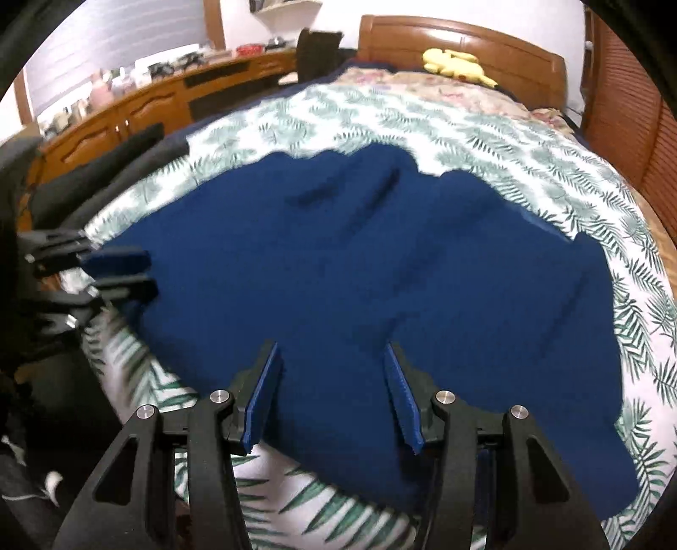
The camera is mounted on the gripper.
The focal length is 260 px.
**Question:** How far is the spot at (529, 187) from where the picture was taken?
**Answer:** 0.326 m

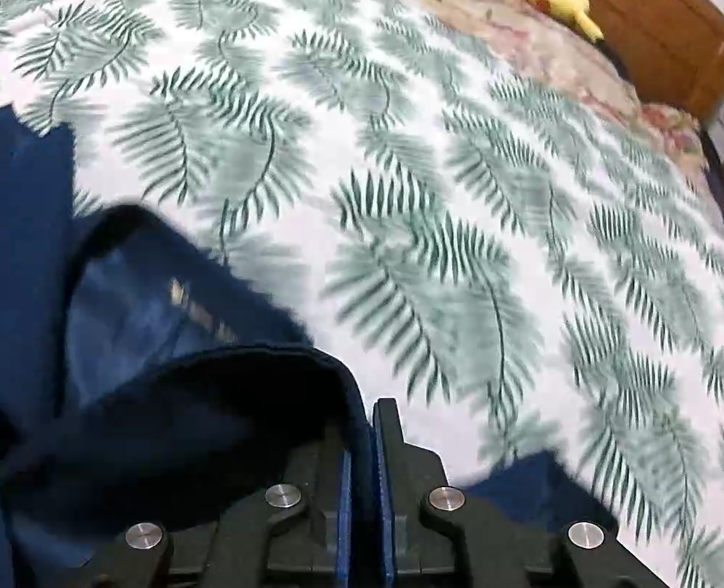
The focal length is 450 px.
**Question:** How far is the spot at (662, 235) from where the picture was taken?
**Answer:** 0.483 m

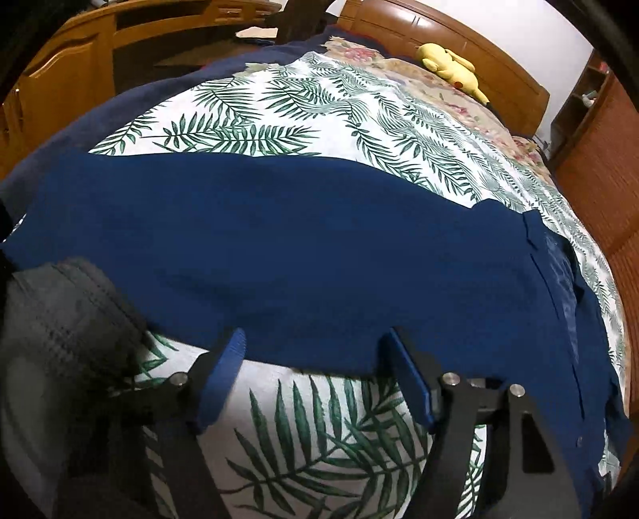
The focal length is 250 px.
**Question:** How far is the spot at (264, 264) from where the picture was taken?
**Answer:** 0.123 m

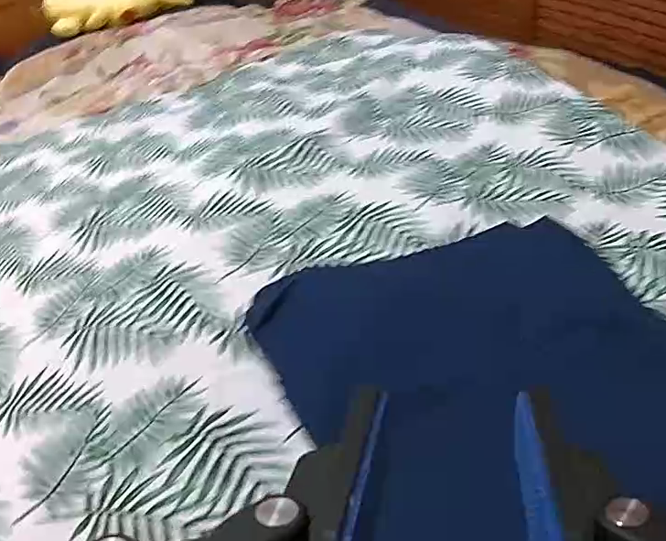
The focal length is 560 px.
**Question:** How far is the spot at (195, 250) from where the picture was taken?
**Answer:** 0.567 m

